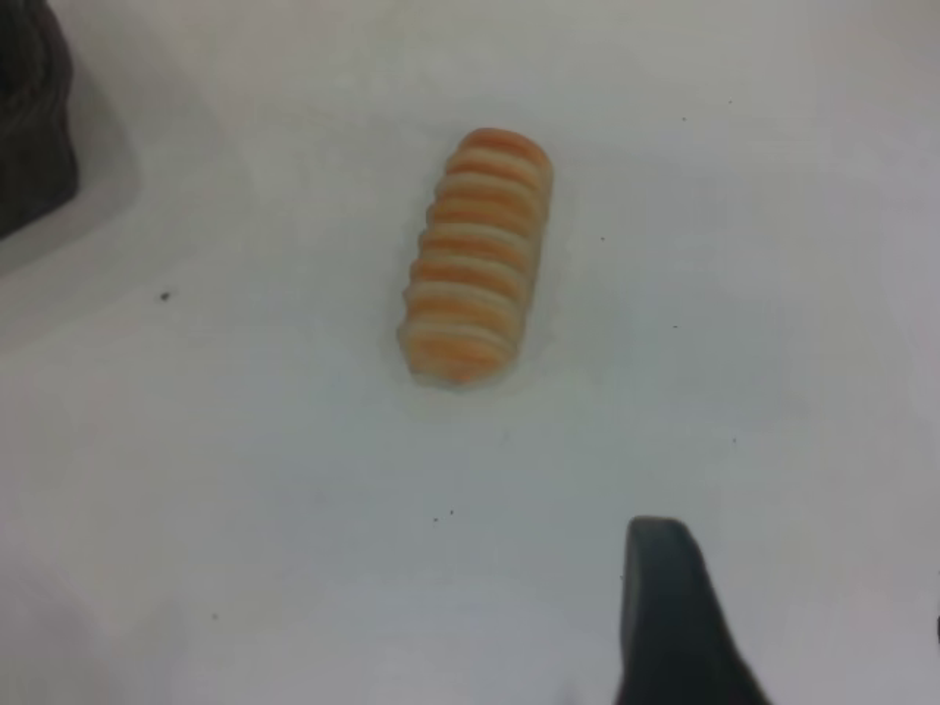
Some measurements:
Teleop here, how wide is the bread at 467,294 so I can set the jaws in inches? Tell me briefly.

Somewhere near 2.4 inches.

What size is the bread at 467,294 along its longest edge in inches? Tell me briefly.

Looks like 5.5 inches.

